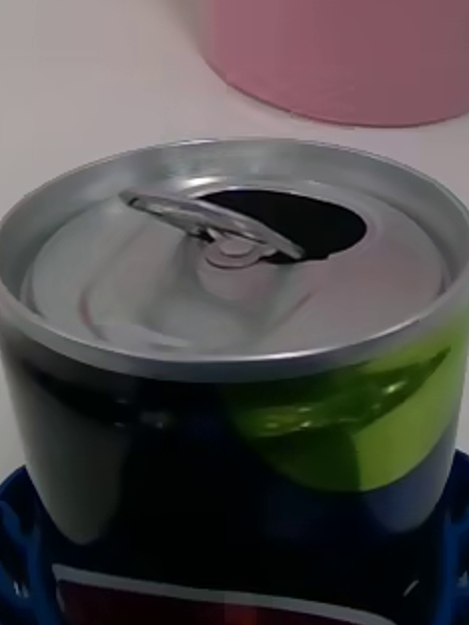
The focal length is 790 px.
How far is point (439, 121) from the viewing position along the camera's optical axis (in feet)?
1.105

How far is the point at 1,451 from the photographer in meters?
0.209

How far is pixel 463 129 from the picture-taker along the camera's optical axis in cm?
33.6

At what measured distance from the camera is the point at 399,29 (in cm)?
29.8

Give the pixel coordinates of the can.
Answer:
(235,439)

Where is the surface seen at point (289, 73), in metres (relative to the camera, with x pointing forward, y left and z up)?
(0.321, -0.023, 0.101)

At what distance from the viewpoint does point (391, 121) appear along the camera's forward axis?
1.079ft

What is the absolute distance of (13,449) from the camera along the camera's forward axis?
0.687 ft

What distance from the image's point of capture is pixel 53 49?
14.40 inches

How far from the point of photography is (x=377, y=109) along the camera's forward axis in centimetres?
32.4
